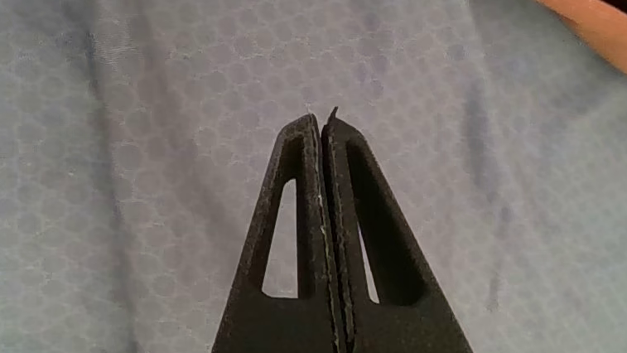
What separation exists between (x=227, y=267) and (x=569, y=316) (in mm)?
169

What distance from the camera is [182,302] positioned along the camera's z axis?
161 mm

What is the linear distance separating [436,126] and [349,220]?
127 millimetres

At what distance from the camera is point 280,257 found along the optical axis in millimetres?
193

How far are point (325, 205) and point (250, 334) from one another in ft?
0.094

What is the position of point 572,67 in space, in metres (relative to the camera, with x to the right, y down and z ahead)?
(0.111, -0.047, 0.240)

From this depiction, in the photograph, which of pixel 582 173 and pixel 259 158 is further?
pixel 582 173

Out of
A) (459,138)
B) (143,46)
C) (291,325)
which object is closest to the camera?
(291,325)

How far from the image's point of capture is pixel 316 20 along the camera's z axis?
0.184m

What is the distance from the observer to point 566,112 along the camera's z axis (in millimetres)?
239

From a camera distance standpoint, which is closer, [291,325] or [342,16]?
[291,325]

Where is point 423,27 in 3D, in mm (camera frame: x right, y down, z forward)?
(41, -56, 204)

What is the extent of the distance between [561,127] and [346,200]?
17.5 cm

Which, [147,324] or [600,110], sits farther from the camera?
[600,110]

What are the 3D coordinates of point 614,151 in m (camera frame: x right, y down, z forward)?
(0.133, -0.012, 0.250)

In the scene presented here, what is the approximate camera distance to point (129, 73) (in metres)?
0.152

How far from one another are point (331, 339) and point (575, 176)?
0.658 feet

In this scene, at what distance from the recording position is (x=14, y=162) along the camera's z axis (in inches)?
5.83

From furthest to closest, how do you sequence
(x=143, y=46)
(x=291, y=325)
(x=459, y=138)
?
(x=459, y=138) → (x=143, y=46) → (x=291, y=325)

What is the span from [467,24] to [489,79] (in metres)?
0.024

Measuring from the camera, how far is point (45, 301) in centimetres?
16.0

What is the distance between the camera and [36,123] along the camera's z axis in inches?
5.87

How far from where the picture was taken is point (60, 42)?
0.491 ft
